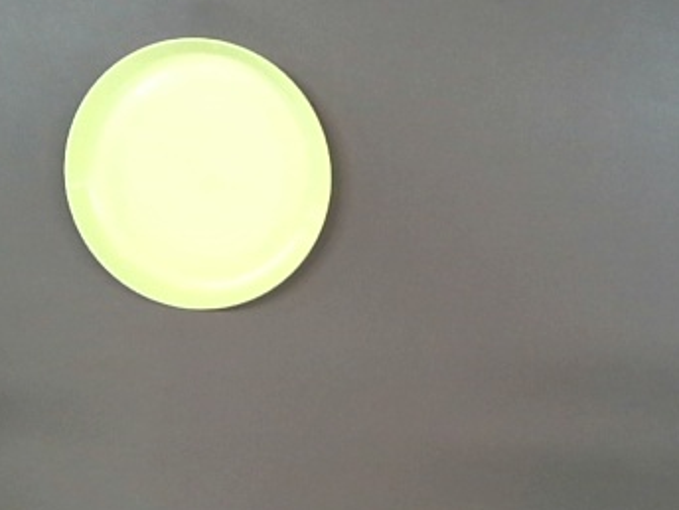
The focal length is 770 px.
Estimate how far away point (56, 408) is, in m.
0.581
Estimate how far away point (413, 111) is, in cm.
52.7
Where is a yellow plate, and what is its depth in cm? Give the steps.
Location: (196, 169)
Opposite edges: (198, 38), (198, 309)
Size in the image = 309 − 38 = 271 px
True size ≈ 18.5 cm
Depth = focal length × true size ÷ size in the image = 770 × 18.5 ÷ 271 = 52.6 cm
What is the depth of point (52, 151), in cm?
53.9
